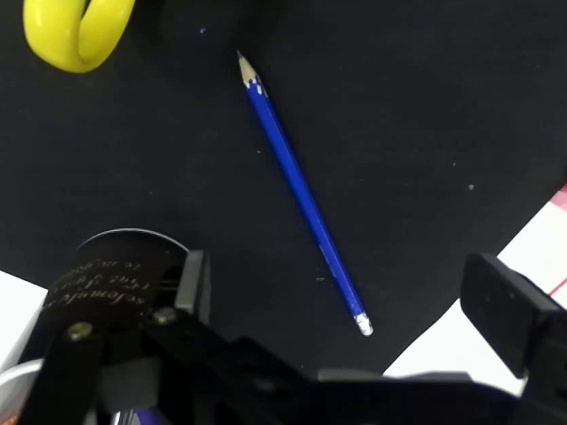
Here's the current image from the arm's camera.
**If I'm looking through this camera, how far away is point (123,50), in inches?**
8.1 in

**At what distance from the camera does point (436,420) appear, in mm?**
81 mm

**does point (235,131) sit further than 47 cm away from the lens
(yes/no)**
No

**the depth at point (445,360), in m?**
0.309 m

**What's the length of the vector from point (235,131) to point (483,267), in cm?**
12.7 cm

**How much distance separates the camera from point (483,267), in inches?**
6.0 in

